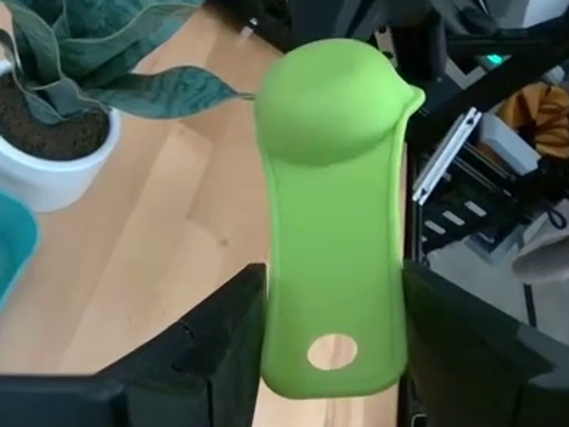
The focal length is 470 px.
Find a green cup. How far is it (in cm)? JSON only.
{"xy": [330, 217], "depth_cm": 11.3}
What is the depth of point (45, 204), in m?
0.359
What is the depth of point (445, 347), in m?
0.080
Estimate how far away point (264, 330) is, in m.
0.099
